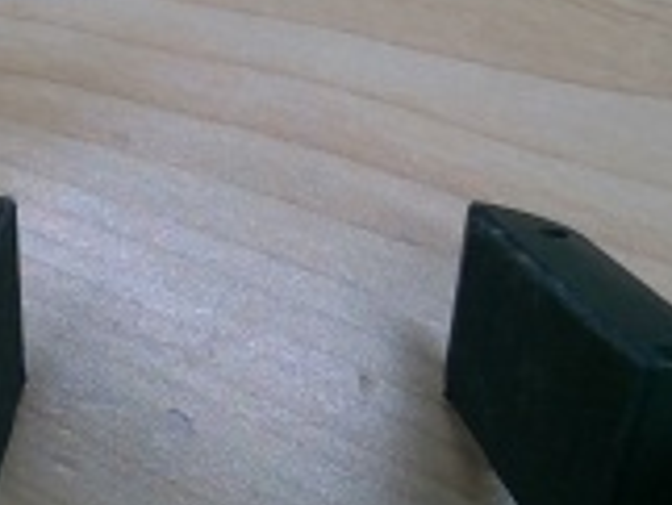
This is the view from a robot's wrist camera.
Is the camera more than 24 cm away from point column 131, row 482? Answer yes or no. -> No.
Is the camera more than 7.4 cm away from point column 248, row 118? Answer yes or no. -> Yes.
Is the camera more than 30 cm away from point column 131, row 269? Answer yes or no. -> No.
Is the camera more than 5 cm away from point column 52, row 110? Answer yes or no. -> Yes.
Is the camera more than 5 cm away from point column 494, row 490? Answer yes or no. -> Yes.
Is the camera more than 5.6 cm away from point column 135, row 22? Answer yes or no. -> Yes.
